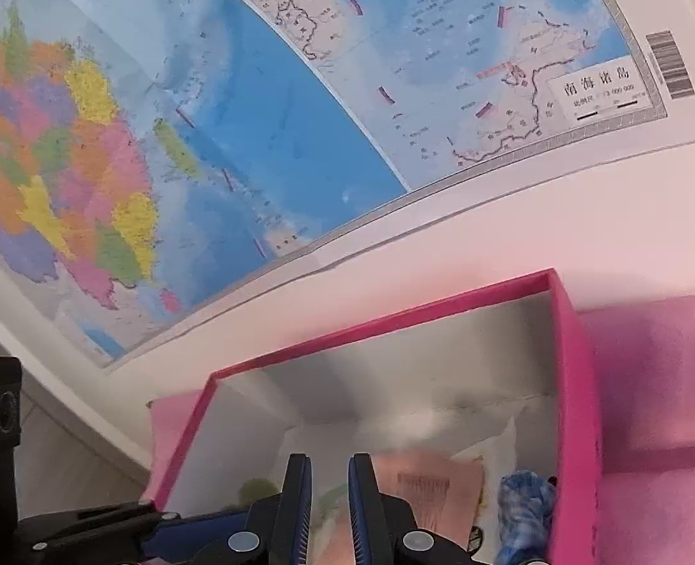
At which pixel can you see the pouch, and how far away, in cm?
[431, 491], 17.2 cm

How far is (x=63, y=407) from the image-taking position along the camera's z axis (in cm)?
113.5

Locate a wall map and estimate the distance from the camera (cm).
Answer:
(263, 107), 19.0 cm

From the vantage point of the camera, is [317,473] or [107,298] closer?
[317,473]

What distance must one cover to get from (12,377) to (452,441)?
0.812 ft

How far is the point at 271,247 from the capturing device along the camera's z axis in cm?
26.0

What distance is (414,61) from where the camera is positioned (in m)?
0.15

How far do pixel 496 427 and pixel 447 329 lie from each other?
7.7 cm

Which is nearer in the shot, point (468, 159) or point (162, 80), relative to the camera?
point (468, 159)

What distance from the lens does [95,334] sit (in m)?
0.55

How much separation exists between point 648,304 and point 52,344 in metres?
1.12

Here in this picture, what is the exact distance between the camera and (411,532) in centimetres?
6.9

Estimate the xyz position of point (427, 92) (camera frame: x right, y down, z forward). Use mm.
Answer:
(35, -85, 157)

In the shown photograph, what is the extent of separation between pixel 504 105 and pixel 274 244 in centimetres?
16.7

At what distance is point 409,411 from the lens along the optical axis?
267 mm

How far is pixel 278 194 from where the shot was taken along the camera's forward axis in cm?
22.7

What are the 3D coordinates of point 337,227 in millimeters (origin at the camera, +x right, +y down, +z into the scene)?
(-6, -32, 229)

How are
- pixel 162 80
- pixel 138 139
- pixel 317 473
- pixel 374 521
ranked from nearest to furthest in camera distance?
pixel 374 521 → pixel 162 80 → pixel 138 139 → pixel 317 473

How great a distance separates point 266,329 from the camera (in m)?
0.34
